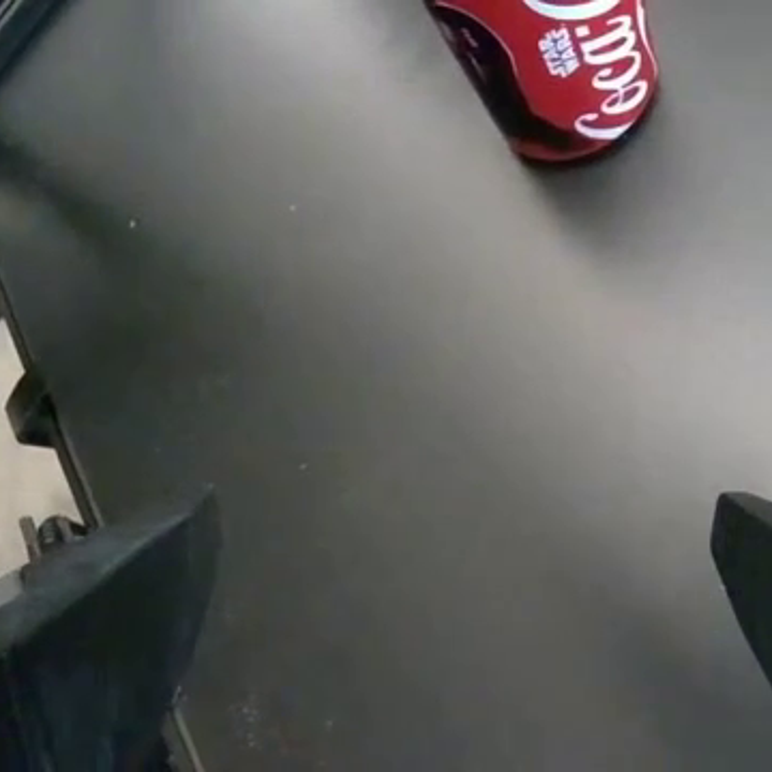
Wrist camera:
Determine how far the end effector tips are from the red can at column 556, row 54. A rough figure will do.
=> 7 in
